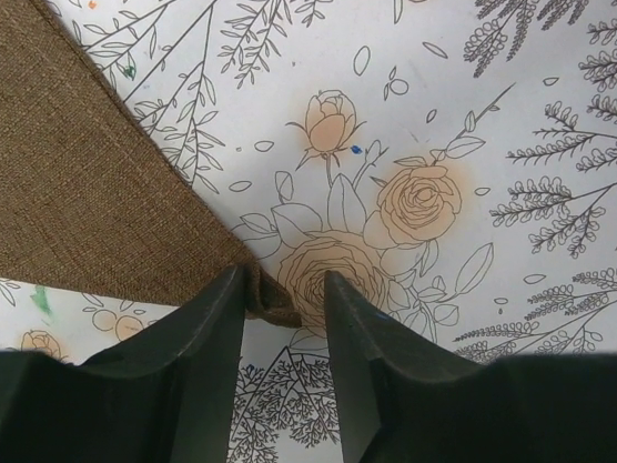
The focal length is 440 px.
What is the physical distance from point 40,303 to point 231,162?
9.2cm

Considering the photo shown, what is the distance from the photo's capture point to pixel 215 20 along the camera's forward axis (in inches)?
5.07

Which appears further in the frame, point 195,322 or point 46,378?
point 195,322

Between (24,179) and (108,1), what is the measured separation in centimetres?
6.5

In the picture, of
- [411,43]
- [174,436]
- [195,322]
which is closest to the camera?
[174,436]

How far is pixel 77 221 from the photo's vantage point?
0.15m

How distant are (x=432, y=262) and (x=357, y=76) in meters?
0.07

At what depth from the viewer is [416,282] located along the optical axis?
0.502 ft

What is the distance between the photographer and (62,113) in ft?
0.44

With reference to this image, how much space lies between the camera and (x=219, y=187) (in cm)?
14.4

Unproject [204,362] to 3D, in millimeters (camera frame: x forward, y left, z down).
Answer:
(84, 20, 26)

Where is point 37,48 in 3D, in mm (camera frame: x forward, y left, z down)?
(129, 84, -57)

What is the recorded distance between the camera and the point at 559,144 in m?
0.14

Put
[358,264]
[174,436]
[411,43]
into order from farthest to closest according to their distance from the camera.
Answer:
[358,264]
[411,43]
[174,436]

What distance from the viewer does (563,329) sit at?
157mm

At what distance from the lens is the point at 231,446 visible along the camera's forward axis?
0.18 meters

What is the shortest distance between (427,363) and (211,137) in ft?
0.33

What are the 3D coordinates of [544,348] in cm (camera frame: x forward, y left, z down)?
(15.9, -8.5, 4.2)

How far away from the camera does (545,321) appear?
0.513ft

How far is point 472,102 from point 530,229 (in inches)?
1.84

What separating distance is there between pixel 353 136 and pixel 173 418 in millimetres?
101

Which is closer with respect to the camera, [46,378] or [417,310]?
[46,378]
